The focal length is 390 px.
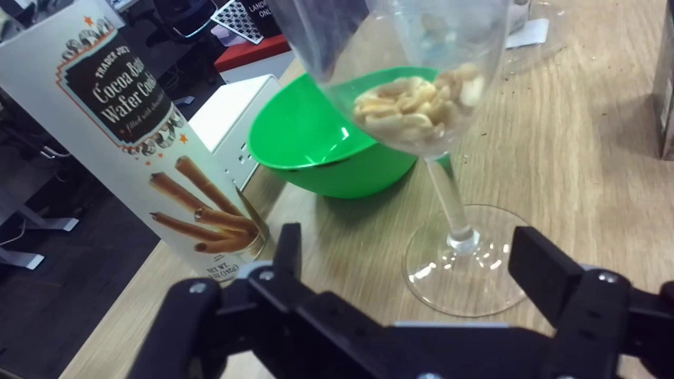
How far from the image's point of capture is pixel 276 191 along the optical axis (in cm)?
35.1

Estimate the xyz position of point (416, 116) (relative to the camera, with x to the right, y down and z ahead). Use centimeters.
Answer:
(2.9, -2.7, 13.9)

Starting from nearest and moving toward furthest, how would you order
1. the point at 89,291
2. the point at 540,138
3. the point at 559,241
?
the point at 559,241 < the point at 540,138 < the point at 89,291

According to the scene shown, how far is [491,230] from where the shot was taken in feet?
0.750

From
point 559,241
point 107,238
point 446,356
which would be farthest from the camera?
point 107,238

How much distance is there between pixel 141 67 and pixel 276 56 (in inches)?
48.30

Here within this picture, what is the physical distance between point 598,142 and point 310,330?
9.48 inches

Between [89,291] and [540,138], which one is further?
[89,291]

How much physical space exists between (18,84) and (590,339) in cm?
24.9

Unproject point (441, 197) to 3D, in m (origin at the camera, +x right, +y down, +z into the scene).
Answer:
(0.051, 0.003, 0.190)

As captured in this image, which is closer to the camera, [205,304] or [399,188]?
[205,304]

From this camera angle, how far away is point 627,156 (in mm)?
229

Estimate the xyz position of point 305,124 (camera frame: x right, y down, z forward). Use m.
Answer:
(-0.029, -0.060, 0.347)

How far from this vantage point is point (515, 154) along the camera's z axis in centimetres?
26.6

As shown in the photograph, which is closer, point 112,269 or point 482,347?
point 482,347

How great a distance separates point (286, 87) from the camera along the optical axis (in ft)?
1.124

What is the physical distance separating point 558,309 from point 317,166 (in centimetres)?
15.0

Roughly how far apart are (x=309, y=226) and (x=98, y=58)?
171 millimetres

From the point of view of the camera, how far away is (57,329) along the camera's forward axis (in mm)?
1659

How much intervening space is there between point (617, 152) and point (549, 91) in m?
0.082

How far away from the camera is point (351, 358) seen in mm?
78

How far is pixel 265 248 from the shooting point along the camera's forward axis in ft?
0.982

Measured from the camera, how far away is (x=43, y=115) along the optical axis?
0.659 feet
